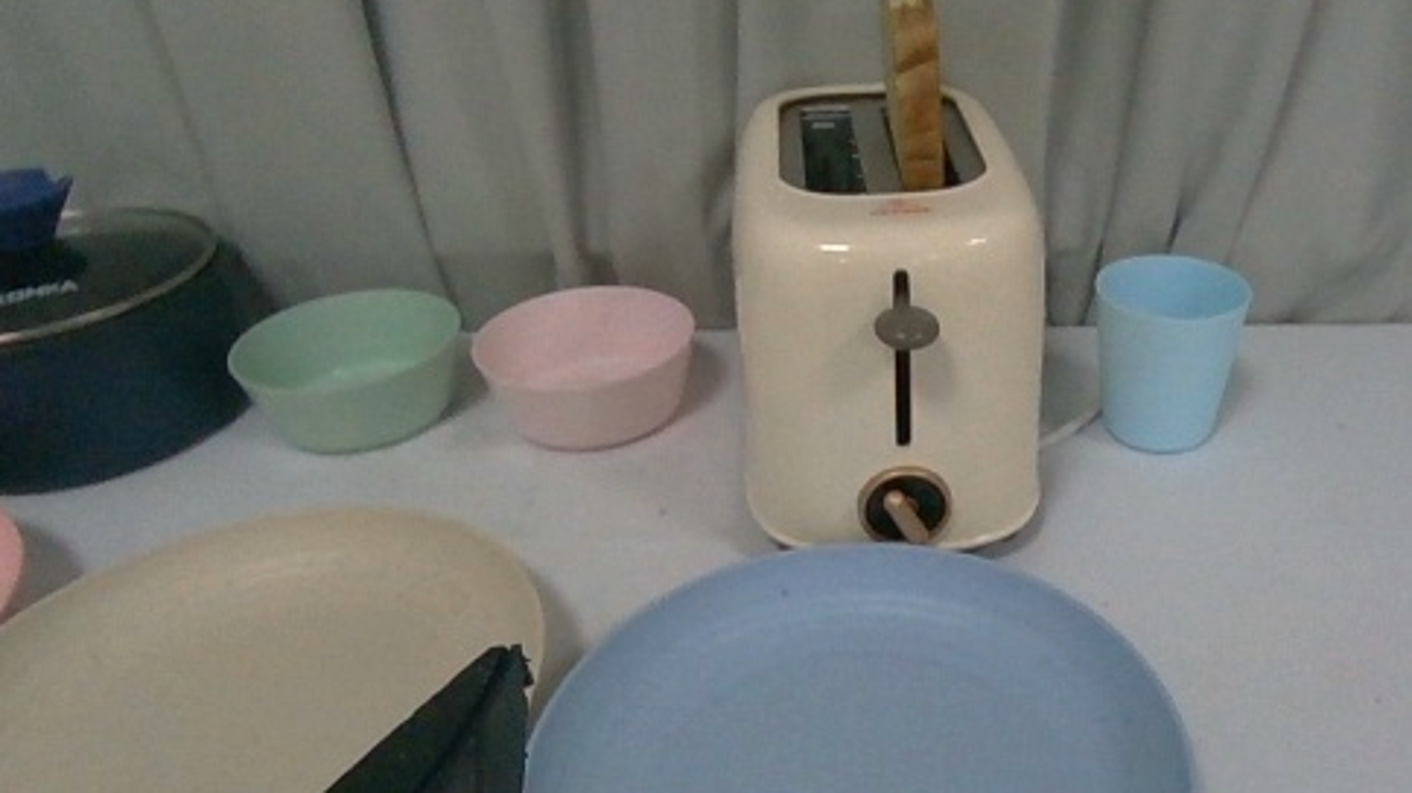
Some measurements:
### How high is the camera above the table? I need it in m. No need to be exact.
0.34

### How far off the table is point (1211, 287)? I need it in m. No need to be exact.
0.07

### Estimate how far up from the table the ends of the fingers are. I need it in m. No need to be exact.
0.27

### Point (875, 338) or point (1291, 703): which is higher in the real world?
point (875, 338)

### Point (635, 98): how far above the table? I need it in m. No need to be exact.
0.16

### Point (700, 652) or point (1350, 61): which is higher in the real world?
point (1350, 61)

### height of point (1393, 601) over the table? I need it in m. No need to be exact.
0.00

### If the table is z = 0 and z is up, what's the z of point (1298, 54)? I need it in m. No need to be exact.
0.18

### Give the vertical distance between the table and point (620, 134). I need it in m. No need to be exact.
0.14

